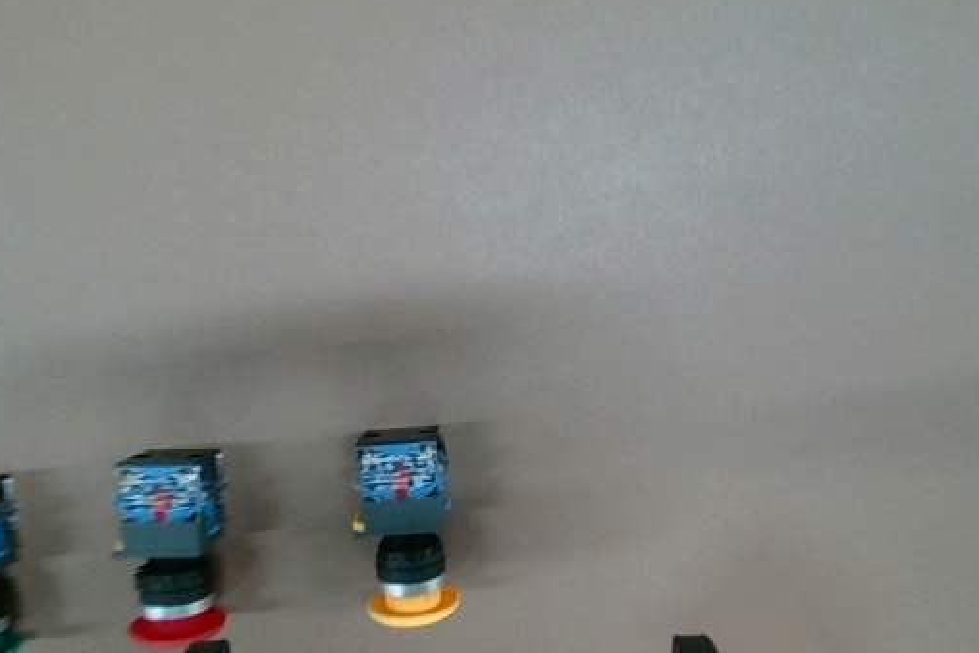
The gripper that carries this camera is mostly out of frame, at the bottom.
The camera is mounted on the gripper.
Compute the distance along the gripper's forward axis from the finger tips to the yellow button located at (x=407, y=530). Measure in inches. Roughly is fine. Digits only. -> 5
Estimate how far the red button located at (x=170, y=549) sits to the left or right of the gripper tips. Measure in inches. Roughly is fine. -> left 5
How deep is the red button located at (x=170, y=549) relative to the fingertips, in the gripper's pointing direction (inches)? Roughly is fine. Digits only. -> 5
Should the hand be moved left or right to match up with the yellow button located at (x=407, y=530)? -> left
